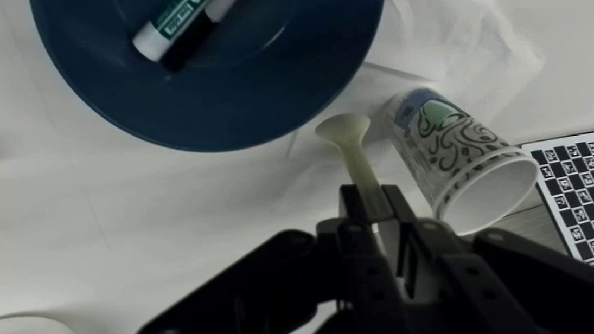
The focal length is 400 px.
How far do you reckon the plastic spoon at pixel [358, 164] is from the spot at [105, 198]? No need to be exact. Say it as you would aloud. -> twenty-six centimetres
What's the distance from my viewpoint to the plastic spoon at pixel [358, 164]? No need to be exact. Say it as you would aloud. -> eighteen centimetres
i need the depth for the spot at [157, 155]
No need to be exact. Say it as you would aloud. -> thirty-four centimetres
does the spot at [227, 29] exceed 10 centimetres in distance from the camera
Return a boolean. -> true
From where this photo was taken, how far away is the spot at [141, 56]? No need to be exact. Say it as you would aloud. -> twenty-six centimetres
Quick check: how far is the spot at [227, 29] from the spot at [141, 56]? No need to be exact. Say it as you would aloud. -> six centimetres
